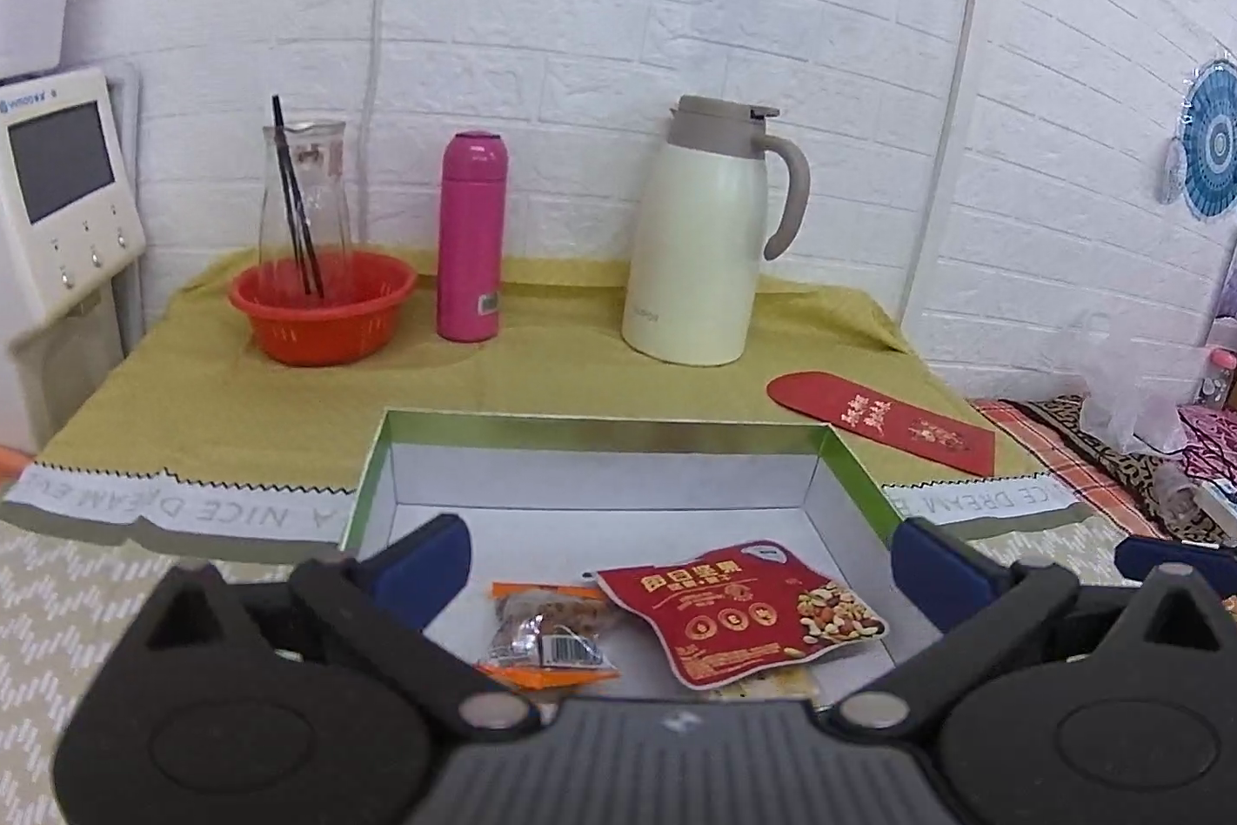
Query: The cream jug seen at <698, 242> less wide than 0.35m? Format: JSON
Result: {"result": true}
Query: How far does the red envelope seen at <843, 403> sit from the red bowl seen at <345, 332>, in meters? Format: JSON
Result: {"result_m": 0.450}
Query: Give the 3D distance separating the cream jug seen at <698, 242> and the pink bottle seen at <476, 156>. Use meters. Format: JSON
Result: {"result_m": 0.219}
Query: The cream jug seen at <698, 242> — real length, in meters? Format: JSON
Result: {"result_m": 0.257}
Query: Which object lies further away from the lens, the red bowl seen at <345, 332> or the cream jug seen at <698, 242>? Format: JSON
Result: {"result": "cream jug"}
